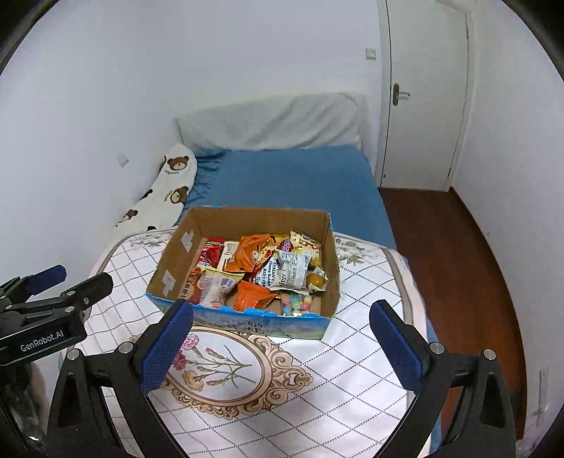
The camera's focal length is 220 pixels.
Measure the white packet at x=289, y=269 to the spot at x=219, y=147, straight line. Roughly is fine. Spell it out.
one hundred forty-nine centimetres
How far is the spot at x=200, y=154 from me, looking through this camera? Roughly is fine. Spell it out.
one hundred fifty-seven centimetres
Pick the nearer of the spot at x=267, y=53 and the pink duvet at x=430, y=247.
pink duvet not found
